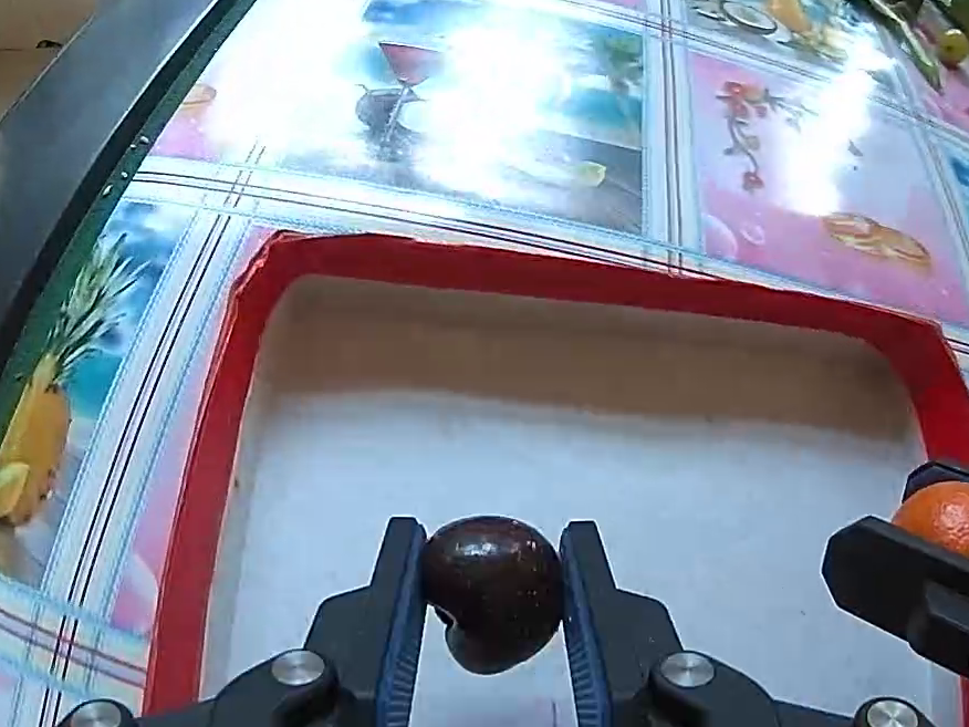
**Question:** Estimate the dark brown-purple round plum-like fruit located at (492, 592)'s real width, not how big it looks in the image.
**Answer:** 1 inch

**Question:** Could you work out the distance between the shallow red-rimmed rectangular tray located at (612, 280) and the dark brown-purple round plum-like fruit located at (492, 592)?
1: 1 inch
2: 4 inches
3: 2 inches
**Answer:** 2

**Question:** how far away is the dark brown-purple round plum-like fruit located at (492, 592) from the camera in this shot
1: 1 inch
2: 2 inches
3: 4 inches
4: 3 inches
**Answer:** 3

